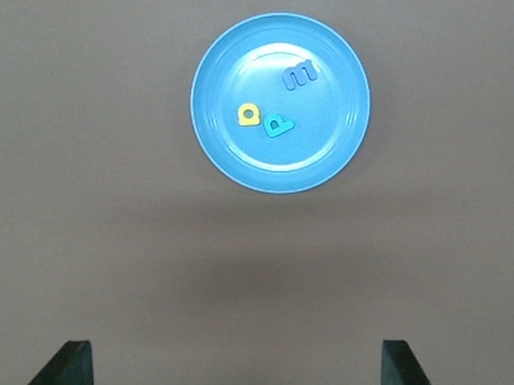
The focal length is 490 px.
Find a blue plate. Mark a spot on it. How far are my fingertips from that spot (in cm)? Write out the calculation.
Where the fingertips would meet: at (239, 351), depth ≈ 16.4 cm
Blue plate: at (281, 90), depth ≈ 55.5 cm
Forward = object depth − fingertip depth = 55.5 − 16.4 = 39.1 cm
Right of the fingertips ≈ 2.4 cm
Down from the fingertips ≈ -14.8 cm
Distance = √(forward² + right² + down²) = √(39.1² + 2.4² + (-14.8)²) = 41.9 cm
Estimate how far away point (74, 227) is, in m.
0.586
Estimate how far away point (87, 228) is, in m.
0.586
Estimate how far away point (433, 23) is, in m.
0.546
